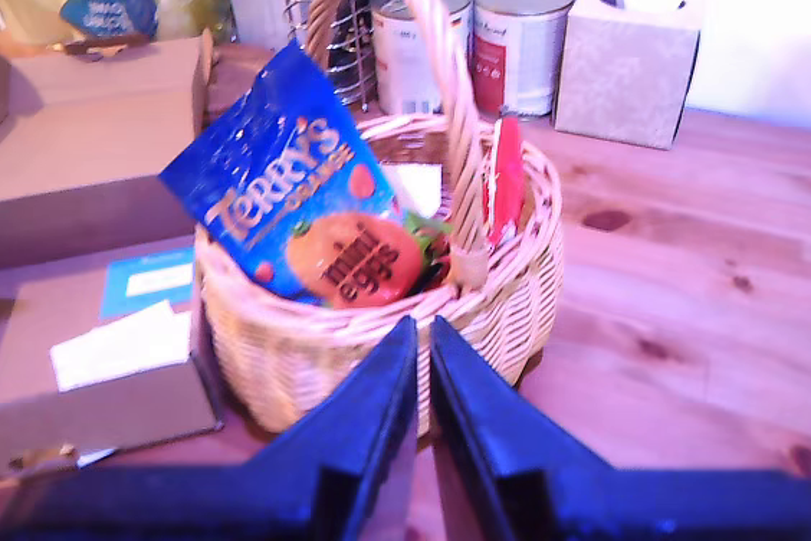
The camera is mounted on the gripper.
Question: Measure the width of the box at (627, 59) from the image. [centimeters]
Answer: About 11.3 cm across.

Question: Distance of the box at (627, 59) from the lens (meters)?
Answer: 0.588 m from the camera.

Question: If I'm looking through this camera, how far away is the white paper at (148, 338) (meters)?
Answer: 0.458 m or so.

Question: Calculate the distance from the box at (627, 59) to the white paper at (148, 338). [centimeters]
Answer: 45.9 cm

